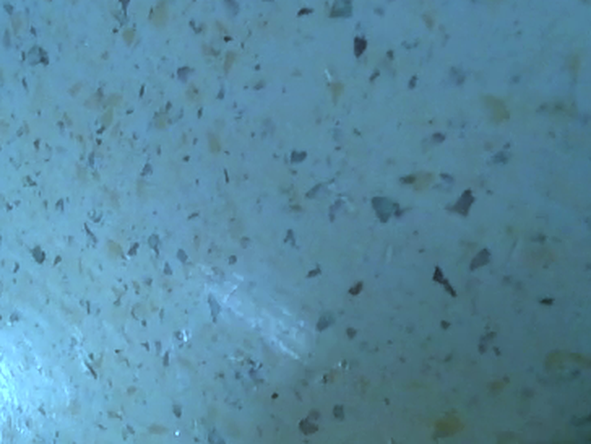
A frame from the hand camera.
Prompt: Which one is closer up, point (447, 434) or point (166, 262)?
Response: Looks like point (447, 434).

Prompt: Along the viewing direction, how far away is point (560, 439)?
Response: I'd estimate 7.7cm.

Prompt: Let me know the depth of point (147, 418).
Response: Somewhere near 11.0cm.

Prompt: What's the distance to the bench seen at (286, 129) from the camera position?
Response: I'd say 9.1cm.

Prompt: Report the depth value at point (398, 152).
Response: I'd estimate 8.4cm.

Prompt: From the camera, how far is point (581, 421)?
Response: Roughly 7.6cm from the viewpoint.

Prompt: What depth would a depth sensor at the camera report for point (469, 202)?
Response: About 8.0cm from the camera.

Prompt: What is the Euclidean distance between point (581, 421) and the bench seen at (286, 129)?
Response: That's roughly 5.3cm.

